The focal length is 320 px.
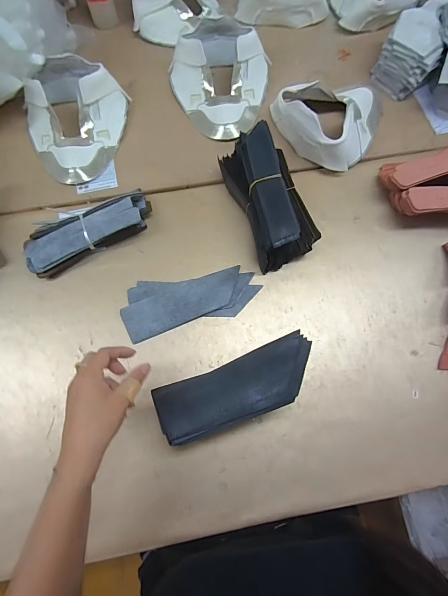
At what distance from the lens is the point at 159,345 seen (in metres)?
0.49

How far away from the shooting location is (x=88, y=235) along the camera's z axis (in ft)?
1.63

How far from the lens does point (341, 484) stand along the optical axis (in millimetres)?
427

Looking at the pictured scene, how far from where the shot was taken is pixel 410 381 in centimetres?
47.0

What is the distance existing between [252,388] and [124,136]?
1.656ft

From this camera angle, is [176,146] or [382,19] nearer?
[176,146]

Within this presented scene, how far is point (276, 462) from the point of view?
1.415ft

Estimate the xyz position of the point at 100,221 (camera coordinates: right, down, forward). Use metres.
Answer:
(-0.192, -0.119, 0.500)

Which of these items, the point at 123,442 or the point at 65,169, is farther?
the point at 65,169

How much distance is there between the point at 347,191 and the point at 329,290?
0.19 m

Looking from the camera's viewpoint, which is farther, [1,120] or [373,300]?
[1,120]

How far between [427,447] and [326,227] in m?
0.36

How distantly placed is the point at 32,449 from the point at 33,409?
52 mm

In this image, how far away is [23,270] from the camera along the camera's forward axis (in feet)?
1.70

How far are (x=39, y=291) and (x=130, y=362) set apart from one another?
0.19 metres

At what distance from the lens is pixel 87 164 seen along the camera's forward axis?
1.846ft

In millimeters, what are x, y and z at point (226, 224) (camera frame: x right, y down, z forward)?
(4, -124, 545)

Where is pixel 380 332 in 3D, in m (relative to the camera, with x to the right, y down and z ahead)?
(0.239, 0.053, 0.493)

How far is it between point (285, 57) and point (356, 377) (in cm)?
63.0

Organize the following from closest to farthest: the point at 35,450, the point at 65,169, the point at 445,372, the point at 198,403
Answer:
the point at 198,403, the point at 35,450, the point at 445,372, the point at 65,169

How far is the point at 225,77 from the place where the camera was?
63.6cm

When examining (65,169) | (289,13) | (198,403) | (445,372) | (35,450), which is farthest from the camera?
(289,13)

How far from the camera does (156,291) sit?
0.50 meters
